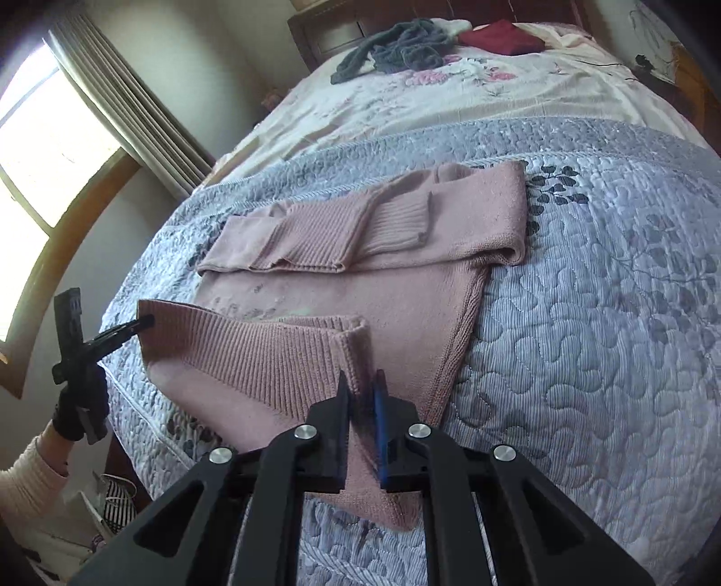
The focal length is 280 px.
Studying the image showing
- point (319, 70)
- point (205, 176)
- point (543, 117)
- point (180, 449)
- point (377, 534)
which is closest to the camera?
point (377, 534)

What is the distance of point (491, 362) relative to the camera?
0.185 metres

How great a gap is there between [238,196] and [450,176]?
50.4 cm

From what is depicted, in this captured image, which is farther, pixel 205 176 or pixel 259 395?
pixel 205 176

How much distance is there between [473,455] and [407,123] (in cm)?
59.2

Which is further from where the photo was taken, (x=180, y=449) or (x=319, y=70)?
(x=319, y=70)

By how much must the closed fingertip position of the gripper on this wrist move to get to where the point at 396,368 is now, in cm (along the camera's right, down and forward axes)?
(2.8, 1.3, 8.8)

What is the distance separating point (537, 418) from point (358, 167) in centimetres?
51.0

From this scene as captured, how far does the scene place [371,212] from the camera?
0.345 metres

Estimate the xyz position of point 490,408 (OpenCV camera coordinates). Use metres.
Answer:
(0.089, 0.070, 0.167)

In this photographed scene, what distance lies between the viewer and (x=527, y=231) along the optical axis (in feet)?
0.760

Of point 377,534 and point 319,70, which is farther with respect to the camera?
point 319,70

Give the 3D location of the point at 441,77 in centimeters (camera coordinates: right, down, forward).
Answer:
(24.6, -69.9, 59.9)

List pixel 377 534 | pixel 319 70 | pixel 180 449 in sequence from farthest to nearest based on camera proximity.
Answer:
pixel 319 70
pixel 180 449
pixel 377 534

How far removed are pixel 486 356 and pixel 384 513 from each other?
13.0cm

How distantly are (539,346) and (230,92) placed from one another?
85.21 inches

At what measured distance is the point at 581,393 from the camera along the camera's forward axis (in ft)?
0.453

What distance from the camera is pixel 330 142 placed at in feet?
1.866

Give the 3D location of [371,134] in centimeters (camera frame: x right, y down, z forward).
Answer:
(2.2, -37.2, 51.4)

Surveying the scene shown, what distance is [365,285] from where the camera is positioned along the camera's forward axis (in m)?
0.294

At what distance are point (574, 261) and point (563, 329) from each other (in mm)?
70

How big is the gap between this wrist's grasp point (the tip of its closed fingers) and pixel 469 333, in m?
0.111

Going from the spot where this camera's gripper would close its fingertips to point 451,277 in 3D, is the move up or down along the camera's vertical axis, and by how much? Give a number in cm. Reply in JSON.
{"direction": "up", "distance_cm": 6.3}

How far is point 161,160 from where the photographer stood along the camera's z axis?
1013mm

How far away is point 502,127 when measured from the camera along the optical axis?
350mm

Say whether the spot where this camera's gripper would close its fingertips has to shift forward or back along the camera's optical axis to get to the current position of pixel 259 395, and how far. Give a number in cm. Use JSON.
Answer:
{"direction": "forward", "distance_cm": 5.6}

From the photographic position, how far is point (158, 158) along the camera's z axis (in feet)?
3.261
